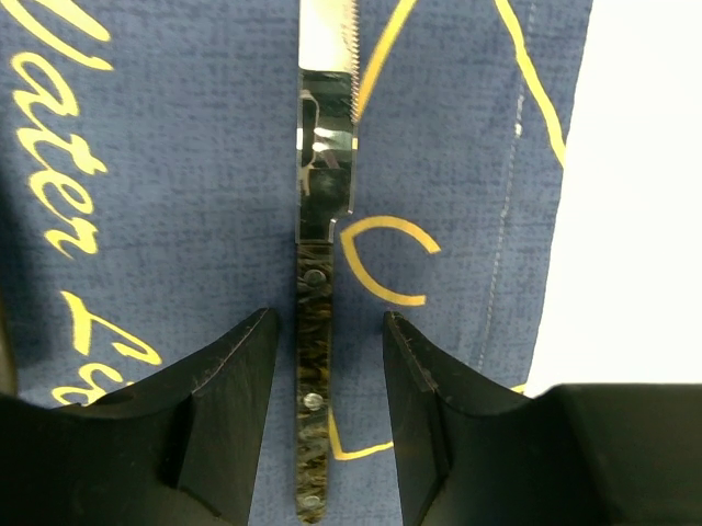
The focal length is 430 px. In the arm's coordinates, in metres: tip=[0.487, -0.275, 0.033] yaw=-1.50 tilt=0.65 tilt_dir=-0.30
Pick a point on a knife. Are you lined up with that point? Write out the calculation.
Knife: at (313, 362)
Going straight down, the gripper lands at: (330, 319)
Gap right in the picture ≈ -0.007 m
Gap up in the picture ≈ -0.015 m
Picture right, in the arm's axes = (cos(yaw), sin(yaw)) = (cos(-1.50), sin(-1.50)) = (0.071, -0.997)
Picture up, in the arm's axes = (-sin(yaw), cos(yaw)) = (0.997, 0.071)
Move = gap right × picture right + gap up × picture up = -0.007 × (0.071, -0.997) + (-0.015) × (0.997, 0.071) = (-0.015, 0.006) m
Goal = tip + move = (0.487, -0.275) + (-0.015, 0.006) = (0.472, -0.269) m
Length of the move = √((-0.015)² + 0.006²) = 0.016 m
Lined up (within 0.02 m)? 0.016 < 0.02, so yes
